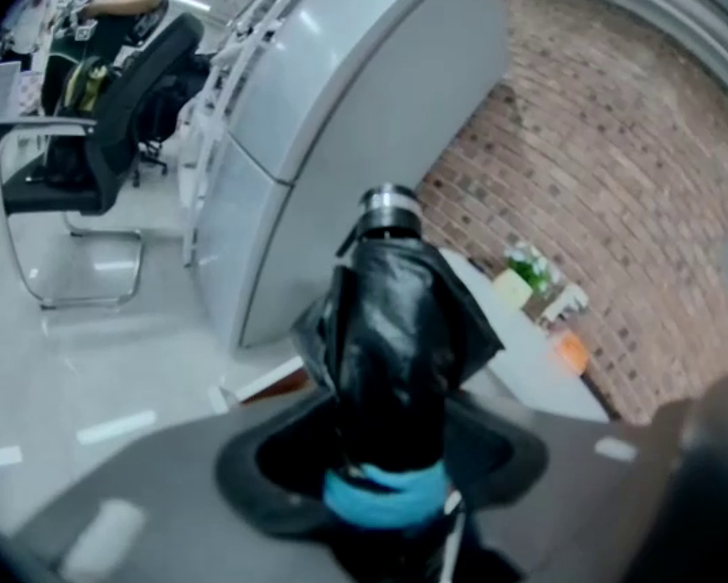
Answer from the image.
### For this image, determine the depth of the surface at (231, 254). (Unit: centimeters) A rough figure will do. Answer in JSON.
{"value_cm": 52}

### Which one is deeper in the image, the umbrella at pixel (399, 333) or the surface at (333, 106)? Answer in JSON.
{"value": "surface at (333, 106)"}

### Depth-wise, the surface at (257, 228) or the surface at (211, 320): which comes first? Answer in JSON.
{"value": "surface at (257, 228)"}

### Depth of the surface at (336, 239) from the viewer, in centimeters? A rough figure will do. Answer in JSON.
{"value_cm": 65}

### Please verify whether the lens is less than 30 cm from the surface at (197, 283). Answer in JSON.
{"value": false}

